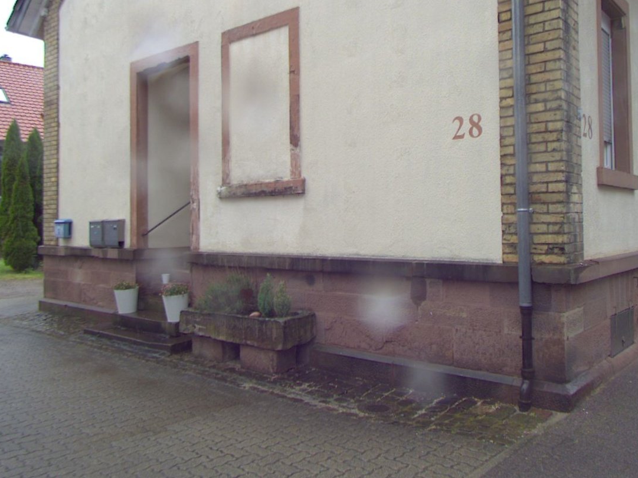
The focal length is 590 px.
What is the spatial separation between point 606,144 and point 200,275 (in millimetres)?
4967

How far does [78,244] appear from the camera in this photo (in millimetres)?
9876

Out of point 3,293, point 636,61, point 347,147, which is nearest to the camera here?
point 347,147

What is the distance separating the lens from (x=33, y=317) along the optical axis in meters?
9.89

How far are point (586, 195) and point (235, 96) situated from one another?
13.7 ft

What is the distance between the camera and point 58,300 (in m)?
10.3

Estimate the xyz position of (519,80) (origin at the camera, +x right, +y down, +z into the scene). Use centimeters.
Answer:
(165, -126, 478)

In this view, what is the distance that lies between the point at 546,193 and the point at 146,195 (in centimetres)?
601

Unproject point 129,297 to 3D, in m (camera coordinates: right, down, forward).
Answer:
(-2.71, 0.81, 8.41)

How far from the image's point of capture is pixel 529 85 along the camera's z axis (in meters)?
4.82

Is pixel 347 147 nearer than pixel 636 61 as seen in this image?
Yes

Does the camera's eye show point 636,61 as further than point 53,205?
No

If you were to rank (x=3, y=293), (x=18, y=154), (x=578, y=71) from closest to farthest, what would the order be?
1. (x=578, y=71)
2. (x=3, y=293)
3. (x=18, y=154)

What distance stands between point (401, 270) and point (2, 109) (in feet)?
91.5

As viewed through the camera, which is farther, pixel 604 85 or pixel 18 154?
pixel 18 154

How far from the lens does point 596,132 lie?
5450 mm

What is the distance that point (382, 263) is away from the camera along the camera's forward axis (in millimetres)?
5777

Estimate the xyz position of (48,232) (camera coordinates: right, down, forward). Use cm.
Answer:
(-486, -11, 1049)

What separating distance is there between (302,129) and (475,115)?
6.84 ft

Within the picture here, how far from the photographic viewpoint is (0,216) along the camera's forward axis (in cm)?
1717

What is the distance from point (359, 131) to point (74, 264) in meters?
6.21

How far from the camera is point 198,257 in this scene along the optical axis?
7.59 metres

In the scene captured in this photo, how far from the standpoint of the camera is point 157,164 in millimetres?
8980
